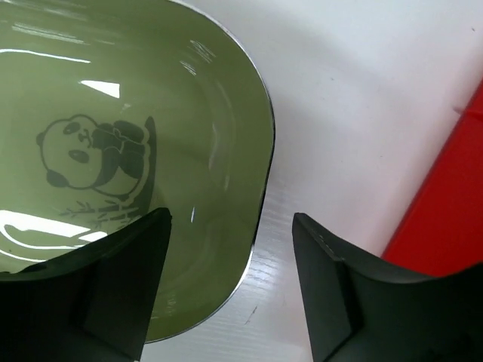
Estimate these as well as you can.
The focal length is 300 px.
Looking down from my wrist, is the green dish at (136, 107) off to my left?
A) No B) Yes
B
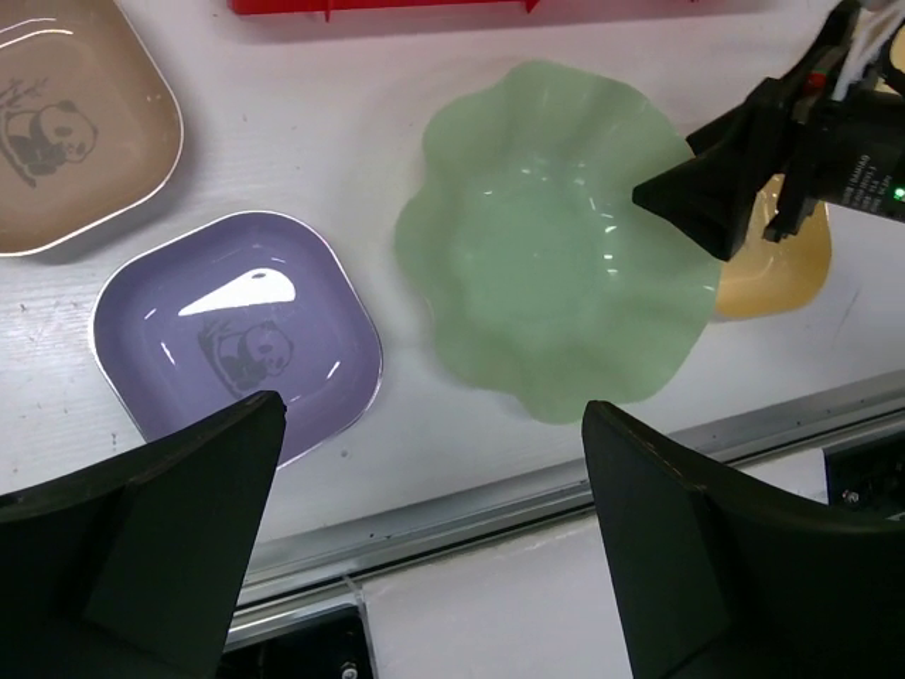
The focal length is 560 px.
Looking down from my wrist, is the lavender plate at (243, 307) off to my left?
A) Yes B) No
A
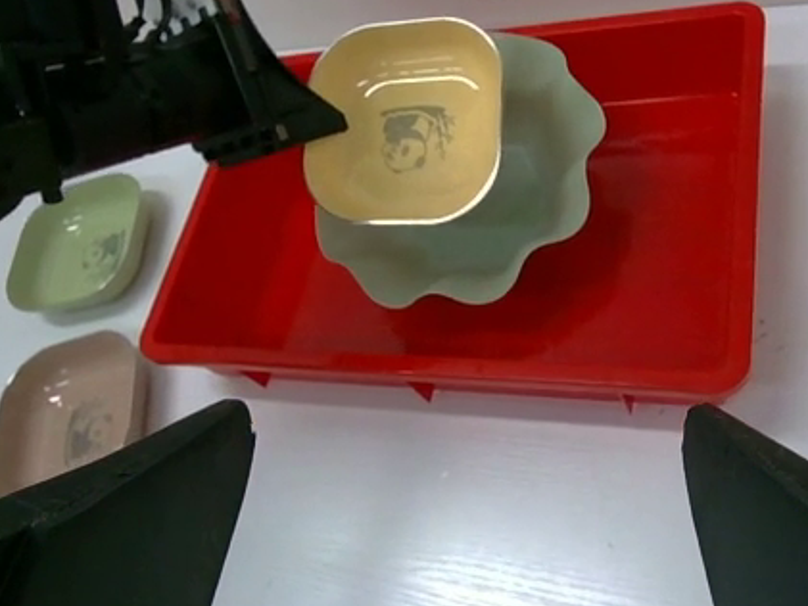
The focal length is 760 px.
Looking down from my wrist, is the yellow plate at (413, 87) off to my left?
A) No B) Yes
B
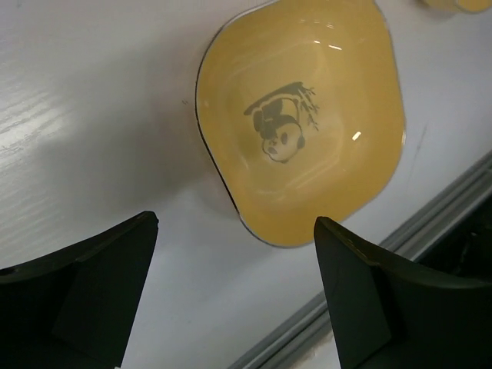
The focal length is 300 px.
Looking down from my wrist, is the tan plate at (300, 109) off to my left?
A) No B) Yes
A
